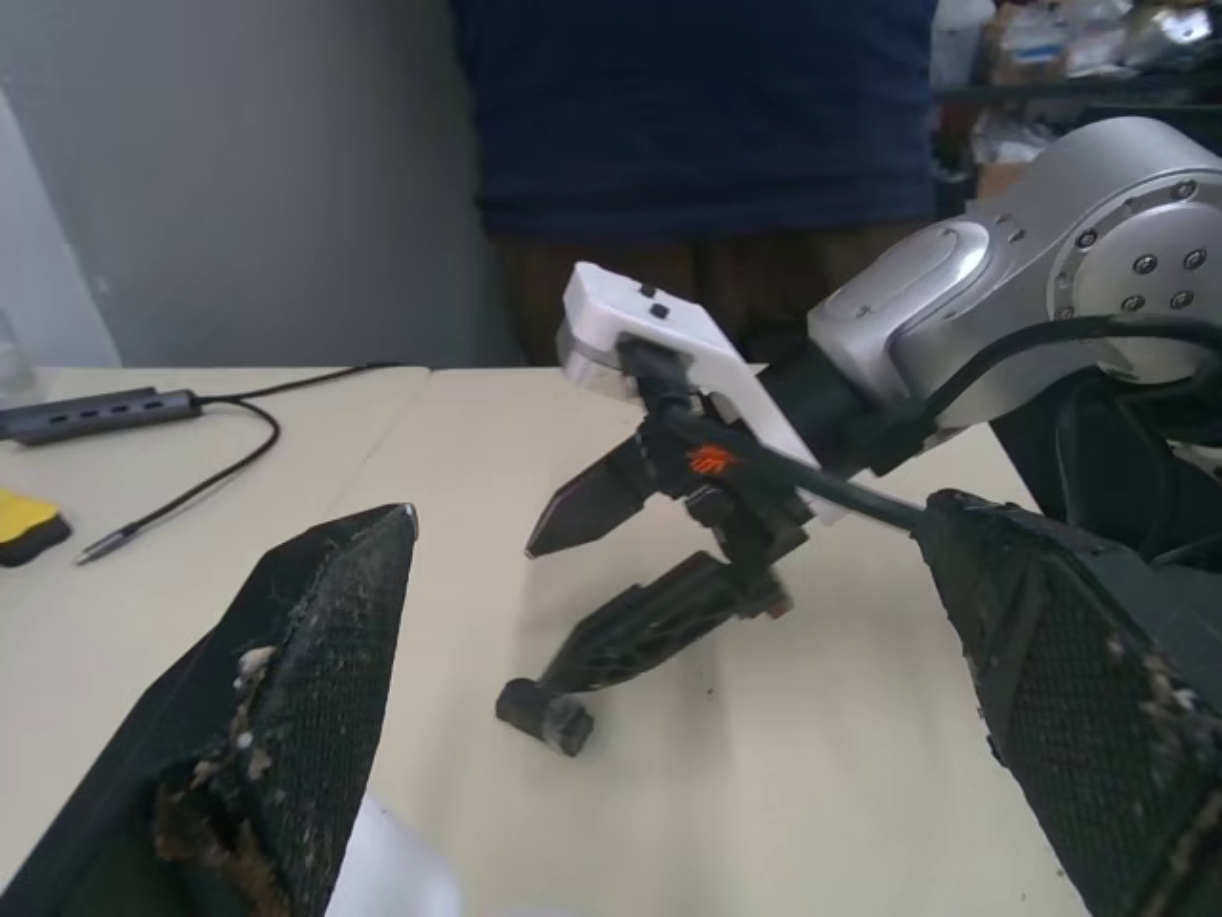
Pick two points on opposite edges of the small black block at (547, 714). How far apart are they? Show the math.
Real size ≈ 3.9 cm
Edge pixels: (502, 689), (587, 736)
Size in the image = sqrt((587 - 502)^2 + (736 - 689)^2) = 97 px
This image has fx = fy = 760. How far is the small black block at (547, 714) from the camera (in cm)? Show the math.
Depth = focal length * real size / size in the image = 760 * 3.9 / 97 = 30.6 cm
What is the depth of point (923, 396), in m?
0.227
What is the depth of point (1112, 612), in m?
0.067
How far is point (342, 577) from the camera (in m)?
0.077
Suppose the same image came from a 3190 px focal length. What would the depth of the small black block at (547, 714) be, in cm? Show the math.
Depth = focal length * real size / size in the image = 3190 * 3.9 / 97 = 128.3 cm
